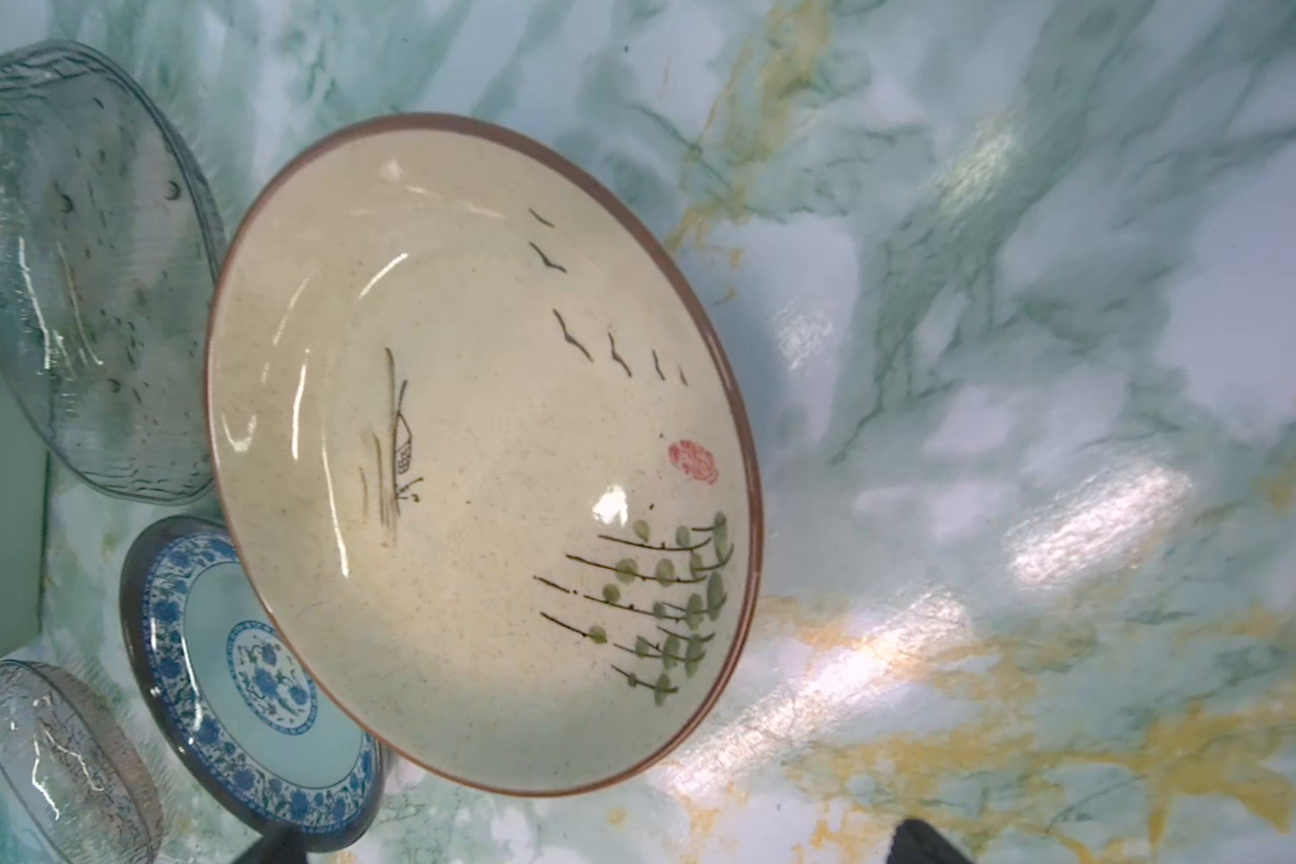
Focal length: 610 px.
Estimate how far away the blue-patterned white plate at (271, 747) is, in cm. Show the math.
Real size: about 16.9 cm
Edges: (131, 547), (349, 844)
Size in pixels = sqrt((349 - 131)^2 + (844 - 547)^2) = 368 px
Distance from the camera = focal length * real size / size in pixels = 610 * 16.9 / 368 = 28.0 cm
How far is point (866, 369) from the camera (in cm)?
18.0
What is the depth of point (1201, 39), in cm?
13.5
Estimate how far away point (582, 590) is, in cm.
19.8
